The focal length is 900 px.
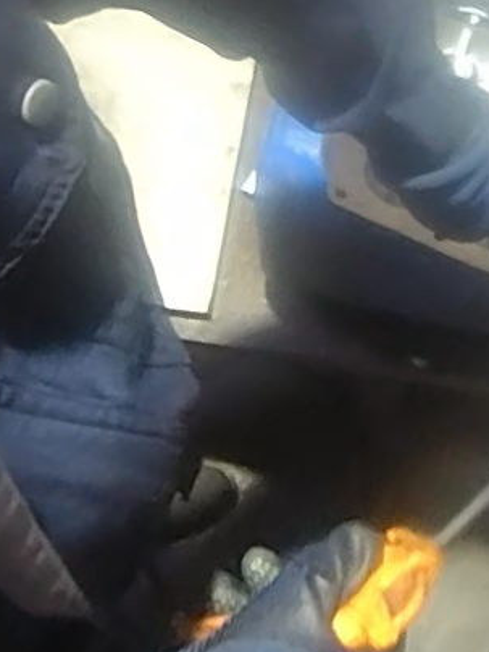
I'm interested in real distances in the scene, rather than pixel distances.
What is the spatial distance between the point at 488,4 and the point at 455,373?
47.0 centimetres

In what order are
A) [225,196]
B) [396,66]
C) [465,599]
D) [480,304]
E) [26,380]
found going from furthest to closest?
[465,599] → [225,196] → [480,304] → [396,66] → [26,380]

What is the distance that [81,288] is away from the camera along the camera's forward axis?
1.016 ft

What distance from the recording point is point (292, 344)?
978 millimetres

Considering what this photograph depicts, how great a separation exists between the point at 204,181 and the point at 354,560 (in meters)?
0.66

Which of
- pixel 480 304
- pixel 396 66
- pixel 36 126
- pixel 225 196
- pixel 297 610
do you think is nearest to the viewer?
pixel 36 126

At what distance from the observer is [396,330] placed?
3.110 ft

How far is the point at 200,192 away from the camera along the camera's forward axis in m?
1.02

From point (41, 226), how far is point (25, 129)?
0.03m

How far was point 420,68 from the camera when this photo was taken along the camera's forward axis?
0.46m

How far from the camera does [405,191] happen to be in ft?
1.70

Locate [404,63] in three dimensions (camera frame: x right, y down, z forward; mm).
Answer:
(83, -137, 451)

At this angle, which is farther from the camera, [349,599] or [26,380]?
[349,599]

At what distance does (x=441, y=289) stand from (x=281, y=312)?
0.17 m

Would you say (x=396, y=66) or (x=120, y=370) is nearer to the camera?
(x=120, y=370)

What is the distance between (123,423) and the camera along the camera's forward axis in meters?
0.31

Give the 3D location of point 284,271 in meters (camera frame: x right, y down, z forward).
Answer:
(0.043, -0.058, 0.947)

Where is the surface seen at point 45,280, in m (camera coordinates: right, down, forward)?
(-0.063, -0.016, 0.298)

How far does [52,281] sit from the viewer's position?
301 millimetres

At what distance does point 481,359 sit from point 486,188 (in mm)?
455

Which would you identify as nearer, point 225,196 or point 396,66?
point 396,66

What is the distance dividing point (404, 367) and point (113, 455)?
27.66 inches

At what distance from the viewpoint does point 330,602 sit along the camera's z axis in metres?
0.41
